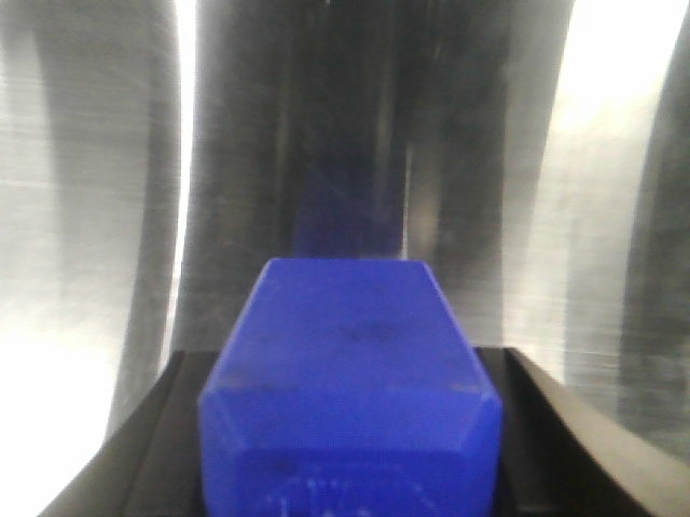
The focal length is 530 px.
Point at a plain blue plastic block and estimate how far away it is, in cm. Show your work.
Pixel: (350, 404)
Endpoints: (205, 387), (493, 387)
Span in the image = 493 − 205 = 288 px
Real span ≈ 3.7 cm
Depth = focal length × real span / span in the image = 530 × 3.7 / 288 = 6.8 cm
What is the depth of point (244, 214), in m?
0.18
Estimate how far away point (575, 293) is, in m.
0.18
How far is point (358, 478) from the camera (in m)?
0.06
